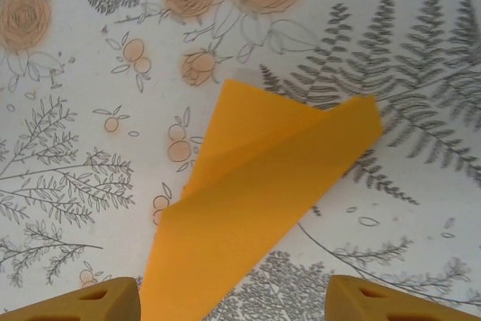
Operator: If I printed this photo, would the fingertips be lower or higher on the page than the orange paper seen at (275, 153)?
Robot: lower
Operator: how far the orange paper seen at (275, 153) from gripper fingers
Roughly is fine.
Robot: 80 millimetres
